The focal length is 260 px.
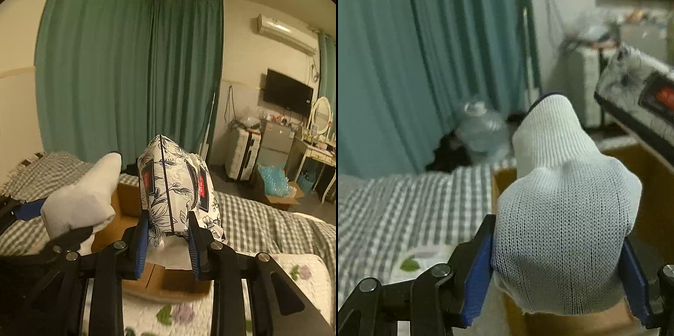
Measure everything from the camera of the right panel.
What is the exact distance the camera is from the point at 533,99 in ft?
6.509

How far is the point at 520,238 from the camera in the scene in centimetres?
9.3

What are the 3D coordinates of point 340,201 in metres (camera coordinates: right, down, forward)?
(-0.370, 0.075, 0.481)

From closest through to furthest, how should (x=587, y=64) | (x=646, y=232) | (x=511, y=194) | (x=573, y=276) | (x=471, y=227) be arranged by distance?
1. (x=573, y=276)
2. (x=511, y=194)
3. (x=646, y=232)
4. (x=471, y=227)
5. (x=587, y=64)

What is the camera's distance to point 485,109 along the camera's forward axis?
4.958ft

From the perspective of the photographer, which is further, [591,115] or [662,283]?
[591,115]

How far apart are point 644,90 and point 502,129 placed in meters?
1.453

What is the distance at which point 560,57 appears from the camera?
189.3cm

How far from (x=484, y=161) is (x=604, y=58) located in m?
1.023

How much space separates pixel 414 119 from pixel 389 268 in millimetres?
1483

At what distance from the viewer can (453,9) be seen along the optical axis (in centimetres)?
172.5

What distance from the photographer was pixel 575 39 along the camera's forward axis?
1723 millimetres

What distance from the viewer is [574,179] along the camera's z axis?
0.099m

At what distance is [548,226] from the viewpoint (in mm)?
91

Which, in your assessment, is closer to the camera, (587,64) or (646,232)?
(646,232)

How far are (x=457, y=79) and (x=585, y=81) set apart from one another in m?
1.039

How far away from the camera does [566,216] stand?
9.1cm

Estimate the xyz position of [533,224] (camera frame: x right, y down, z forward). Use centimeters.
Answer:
(1.0, 2.1, 9.3)

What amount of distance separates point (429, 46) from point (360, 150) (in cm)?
116.0

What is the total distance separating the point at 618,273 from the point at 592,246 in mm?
17

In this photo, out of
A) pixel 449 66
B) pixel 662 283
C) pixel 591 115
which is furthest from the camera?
pixel 449 66

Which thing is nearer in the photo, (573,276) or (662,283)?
(662,283)

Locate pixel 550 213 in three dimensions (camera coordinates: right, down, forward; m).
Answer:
(0.016, 0.017, 0.093)
